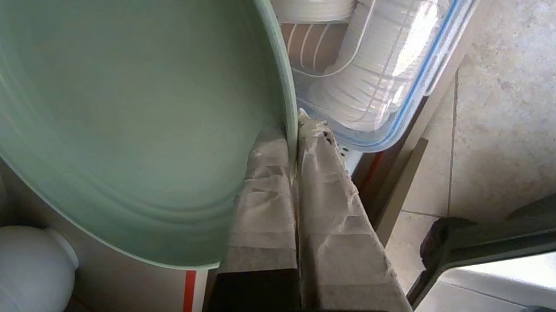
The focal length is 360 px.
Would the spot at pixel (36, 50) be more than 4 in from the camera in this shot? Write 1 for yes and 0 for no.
1
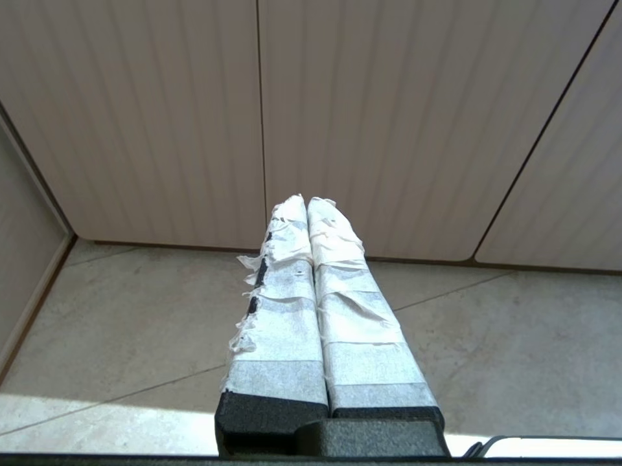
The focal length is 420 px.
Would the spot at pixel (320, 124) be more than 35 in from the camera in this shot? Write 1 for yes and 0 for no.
0
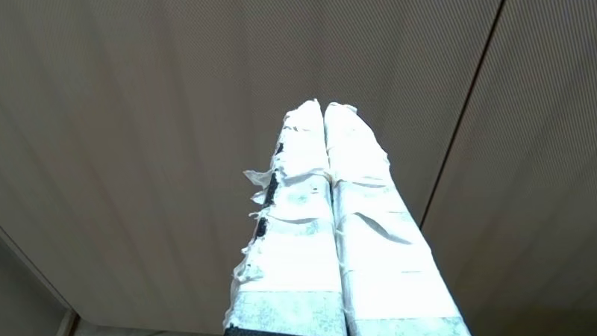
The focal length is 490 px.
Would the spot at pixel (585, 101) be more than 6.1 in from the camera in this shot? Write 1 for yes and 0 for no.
1
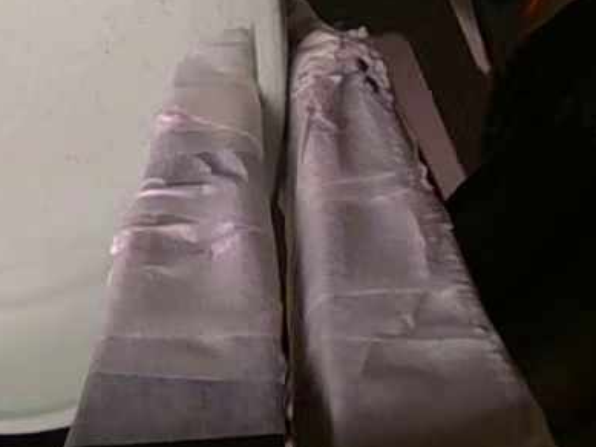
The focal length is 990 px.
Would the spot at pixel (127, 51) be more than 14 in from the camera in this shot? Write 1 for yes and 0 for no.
0
